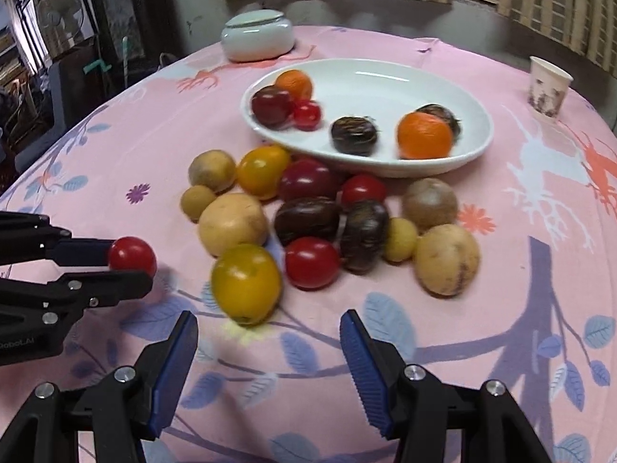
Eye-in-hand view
When the red cherry tomato located at (312, 261) is the comparison point, does the white plate located at (381, 91) sit farther from the camera or closer to it?
=> farther
Robot gripper fingers open to 1.4 cm: is the red cherry tomato located at (312, 261) narrow enough to fit between them? (Y/N)
=> N
quick one: in the image, would the white plate located at (381, 91) go down or up to get to the pink cloth located at (270, 452)?
=> down
Relative position in the image: is the yellow-green fruit located at (402, 233) right or left of the pink cloth located at (270, 452)?
=> right
In the camera's frame, what displacement brings the red cherry tomato located at (312, 261) to where the yellow-green fruit located at (402, 233) is? Give left/right, up/down and forward/back. In cm, please. Roughly is fine. Positive means right and down and forward.
=> [5, -2, 0]
To reach where the pink cloth located at (270, 452) sits, must the white plate located at (381, 91) move closer to the camera or farther from the camera?
=> closer
For the pink cloth located at (270, 452), the stationary target, which direction must the white plate located at (381, 91) be moved horizontally in the image?
=> left
